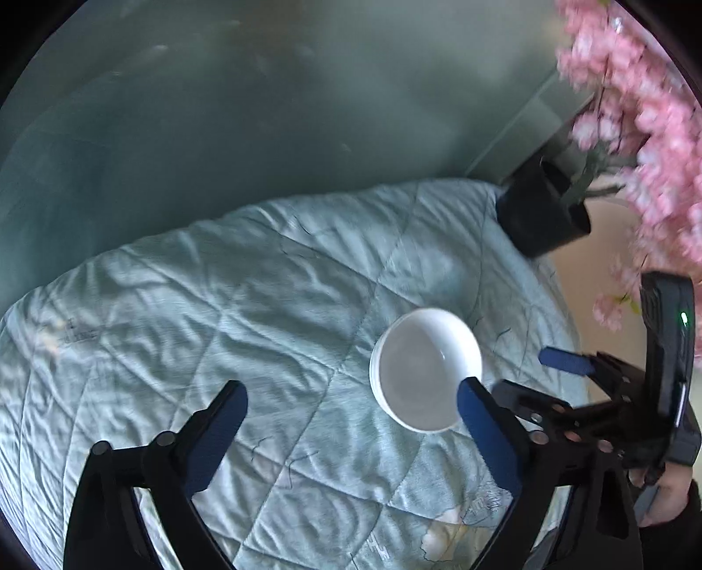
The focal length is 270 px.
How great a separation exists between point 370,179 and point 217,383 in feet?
1.113

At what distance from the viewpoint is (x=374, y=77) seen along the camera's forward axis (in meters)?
0.210

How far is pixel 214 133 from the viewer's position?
213mm

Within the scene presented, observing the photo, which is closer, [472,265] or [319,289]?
[319,289]

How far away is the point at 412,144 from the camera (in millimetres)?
336

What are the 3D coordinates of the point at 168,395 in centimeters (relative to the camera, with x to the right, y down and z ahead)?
(-15.7, 7.9, 18.5)

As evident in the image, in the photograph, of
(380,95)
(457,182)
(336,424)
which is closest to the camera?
(336,424)

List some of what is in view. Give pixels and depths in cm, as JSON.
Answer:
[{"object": "white bowl", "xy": [424, 369], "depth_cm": 22.8}, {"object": "dark pot", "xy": [542, 211], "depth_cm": 27.8}, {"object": "grey-green wall", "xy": [263, 110], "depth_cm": 21.2}, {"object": "pale green quilted cloth", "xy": [220, 316], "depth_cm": 21.1}]

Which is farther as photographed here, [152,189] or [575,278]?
[575,278]

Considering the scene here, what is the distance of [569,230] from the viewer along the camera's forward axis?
0.866 feet

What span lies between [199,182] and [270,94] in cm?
13.5

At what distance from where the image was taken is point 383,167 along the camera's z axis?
36.4 cm

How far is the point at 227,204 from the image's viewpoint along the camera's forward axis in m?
0.312

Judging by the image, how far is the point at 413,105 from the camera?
264 mm

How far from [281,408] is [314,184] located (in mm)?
286

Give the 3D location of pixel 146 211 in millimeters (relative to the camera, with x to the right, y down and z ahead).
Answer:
(-256, -117, 253)

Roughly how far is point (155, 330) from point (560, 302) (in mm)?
521

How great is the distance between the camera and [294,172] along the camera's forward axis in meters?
0.316
